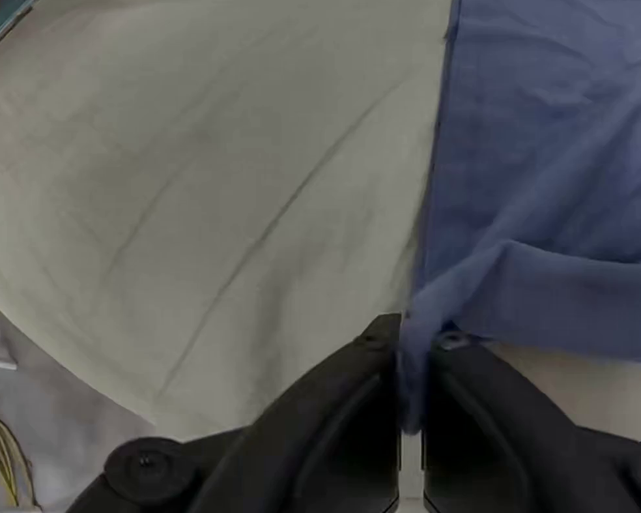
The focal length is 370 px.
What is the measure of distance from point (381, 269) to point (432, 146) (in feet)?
0.22

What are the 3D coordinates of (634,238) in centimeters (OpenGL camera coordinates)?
(15.3, 0.0, -13.9)

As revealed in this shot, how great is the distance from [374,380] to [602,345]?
10.3 cm

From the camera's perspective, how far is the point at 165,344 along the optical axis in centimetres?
14.2

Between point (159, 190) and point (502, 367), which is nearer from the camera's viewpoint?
point (502, 367)

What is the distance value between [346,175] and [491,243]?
0.231 ft

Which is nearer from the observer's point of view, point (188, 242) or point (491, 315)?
point (491, 315)

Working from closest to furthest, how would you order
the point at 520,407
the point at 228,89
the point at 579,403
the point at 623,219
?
1. the point at 520,407
2. the point at 579,403
3. the point at 623,219
4. the point at 228,89

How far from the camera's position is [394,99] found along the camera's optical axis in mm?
180

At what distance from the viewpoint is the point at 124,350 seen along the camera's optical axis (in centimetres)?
14.2

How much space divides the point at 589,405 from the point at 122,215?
8.60 inches

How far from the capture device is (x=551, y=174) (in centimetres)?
15.4

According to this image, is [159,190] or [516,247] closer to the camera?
[516,247]

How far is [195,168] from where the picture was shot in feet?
0.56

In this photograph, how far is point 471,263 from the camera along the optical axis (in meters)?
0.13

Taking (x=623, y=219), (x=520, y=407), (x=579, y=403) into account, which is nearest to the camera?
(x=520, y=407)

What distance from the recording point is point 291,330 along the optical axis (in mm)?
142

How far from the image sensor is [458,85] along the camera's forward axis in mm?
180

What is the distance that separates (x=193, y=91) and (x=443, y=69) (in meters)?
0.15

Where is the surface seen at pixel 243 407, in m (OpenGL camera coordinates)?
(-0.030, -0.057, -0.134)

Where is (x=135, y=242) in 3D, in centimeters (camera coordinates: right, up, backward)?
(-8.3, 0.2, -15.8)

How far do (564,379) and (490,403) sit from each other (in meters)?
0.09

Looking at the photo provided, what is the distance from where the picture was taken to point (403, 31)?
0.20 m
